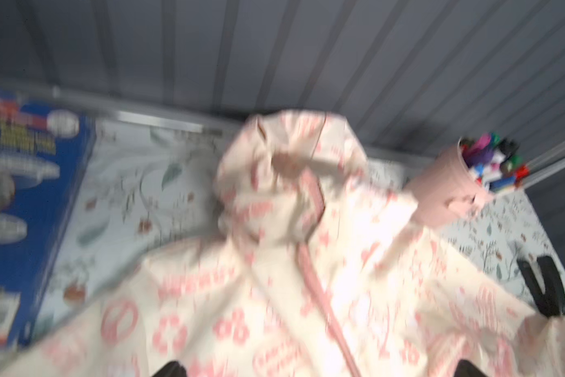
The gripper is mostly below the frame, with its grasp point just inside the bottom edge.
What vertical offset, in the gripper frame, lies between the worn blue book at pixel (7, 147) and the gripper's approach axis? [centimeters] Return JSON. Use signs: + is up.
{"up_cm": 3.4}
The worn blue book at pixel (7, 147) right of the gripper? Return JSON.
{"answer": false}
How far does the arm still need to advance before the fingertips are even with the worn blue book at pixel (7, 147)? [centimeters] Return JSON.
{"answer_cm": 16.3}
